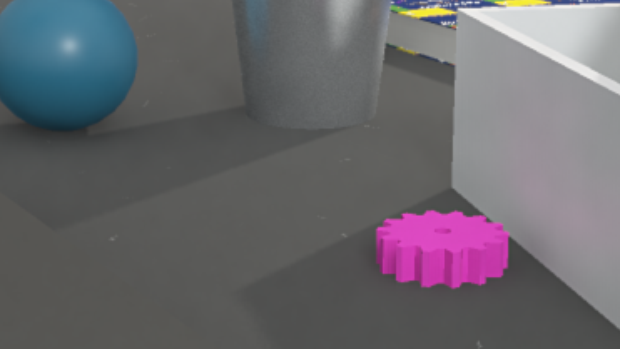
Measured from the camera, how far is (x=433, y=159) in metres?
0.680

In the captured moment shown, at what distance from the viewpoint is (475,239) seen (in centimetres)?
53.7

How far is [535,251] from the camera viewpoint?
1.824 ft

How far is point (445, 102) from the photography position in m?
0.780

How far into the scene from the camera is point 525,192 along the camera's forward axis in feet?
1.842

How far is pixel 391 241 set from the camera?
538 mm

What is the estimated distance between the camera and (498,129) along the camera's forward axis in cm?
58.3
